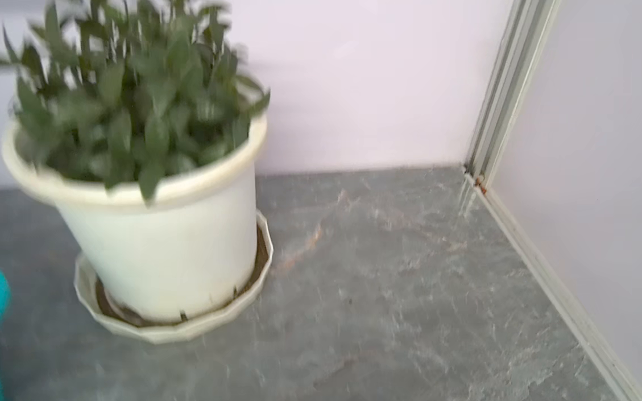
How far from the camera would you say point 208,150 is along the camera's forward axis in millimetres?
263

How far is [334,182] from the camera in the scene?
0.492 metres

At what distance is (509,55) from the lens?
0.469 meters

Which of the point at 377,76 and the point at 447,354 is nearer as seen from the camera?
the point at 447,354

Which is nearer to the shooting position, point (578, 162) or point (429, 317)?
point (429, 317)

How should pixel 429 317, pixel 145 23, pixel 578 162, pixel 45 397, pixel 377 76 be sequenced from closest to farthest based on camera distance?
1. pixel 145 23
2. pixel 45 397
3. pixel 429 317
4. pixel 578 162
5. pixel 377 76

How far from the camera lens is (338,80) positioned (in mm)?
470

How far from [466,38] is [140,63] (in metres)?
0.373

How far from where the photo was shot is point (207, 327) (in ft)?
1.084

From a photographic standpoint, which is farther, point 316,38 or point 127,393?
point 316,38

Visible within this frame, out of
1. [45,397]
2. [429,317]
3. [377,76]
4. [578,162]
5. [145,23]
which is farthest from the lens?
[377,76]

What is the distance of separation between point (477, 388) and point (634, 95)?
291 millimetres

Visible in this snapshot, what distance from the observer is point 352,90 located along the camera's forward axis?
1.576 feet

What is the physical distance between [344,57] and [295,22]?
0.065 meters

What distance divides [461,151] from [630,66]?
23.8 cm

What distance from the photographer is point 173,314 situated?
0.327m

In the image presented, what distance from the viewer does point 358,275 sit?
1.250 feet

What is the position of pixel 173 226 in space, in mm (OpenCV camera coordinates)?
(-96, 17, 267)

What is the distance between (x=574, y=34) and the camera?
0.395 meters

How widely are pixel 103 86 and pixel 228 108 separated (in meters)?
0.074

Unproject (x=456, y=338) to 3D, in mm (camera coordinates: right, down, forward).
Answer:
(125, 118, 331)

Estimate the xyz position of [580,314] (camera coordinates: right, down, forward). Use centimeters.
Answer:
(26.3, 10.8, 35.5)

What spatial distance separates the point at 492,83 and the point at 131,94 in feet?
1.412
